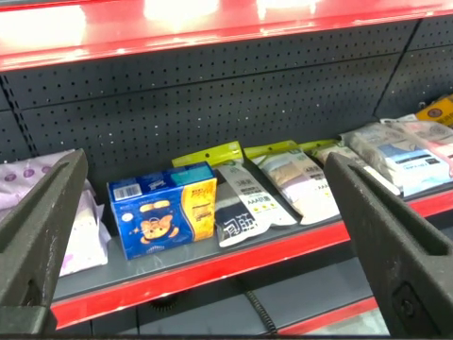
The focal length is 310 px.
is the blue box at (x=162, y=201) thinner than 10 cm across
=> No
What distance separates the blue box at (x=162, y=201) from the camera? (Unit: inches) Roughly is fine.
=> About 18 in from the camera.
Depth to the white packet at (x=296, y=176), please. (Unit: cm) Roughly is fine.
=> I'd say 63 cm.
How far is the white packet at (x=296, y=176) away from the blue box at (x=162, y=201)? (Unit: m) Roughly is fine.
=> Estimated: 0.32 m.
